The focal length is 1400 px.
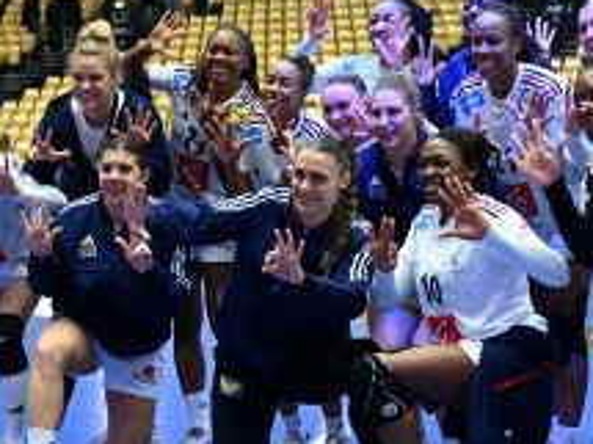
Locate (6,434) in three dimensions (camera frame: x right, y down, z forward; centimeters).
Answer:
(-120, 88, 611)

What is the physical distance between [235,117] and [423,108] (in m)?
0.80

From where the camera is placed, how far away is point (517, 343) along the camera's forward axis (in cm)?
469

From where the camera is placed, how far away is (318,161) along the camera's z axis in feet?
16.2

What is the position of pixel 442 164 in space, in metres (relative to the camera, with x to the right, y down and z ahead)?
(0.48, -0.19, 4.58)

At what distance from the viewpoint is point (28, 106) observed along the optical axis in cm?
2220

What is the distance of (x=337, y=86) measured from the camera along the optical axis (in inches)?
218

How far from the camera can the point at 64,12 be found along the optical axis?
2423cm

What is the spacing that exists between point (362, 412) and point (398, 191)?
99 centimetres

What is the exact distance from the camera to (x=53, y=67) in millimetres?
23679

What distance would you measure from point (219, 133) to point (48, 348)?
1062mm

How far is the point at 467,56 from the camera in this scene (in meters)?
5.64

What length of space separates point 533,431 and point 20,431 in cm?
237

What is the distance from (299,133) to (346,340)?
0.95m

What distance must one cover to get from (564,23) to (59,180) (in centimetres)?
1418

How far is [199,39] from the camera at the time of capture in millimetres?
22557

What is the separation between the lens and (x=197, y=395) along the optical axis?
6256 mm

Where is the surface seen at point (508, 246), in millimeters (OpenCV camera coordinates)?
(673, 79, 4428)

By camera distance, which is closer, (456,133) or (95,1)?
(456,133)
